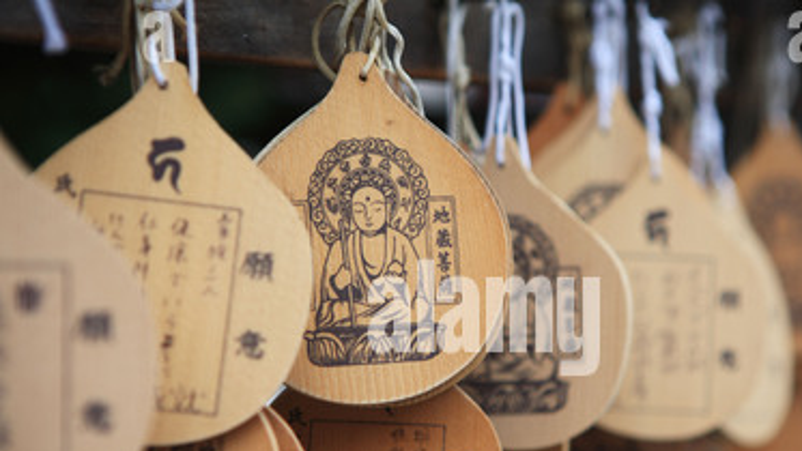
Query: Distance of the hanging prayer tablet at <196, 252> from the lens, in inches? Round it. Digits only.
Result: 16
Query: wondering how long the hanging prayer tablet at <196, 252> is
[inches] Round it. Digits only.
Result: 4
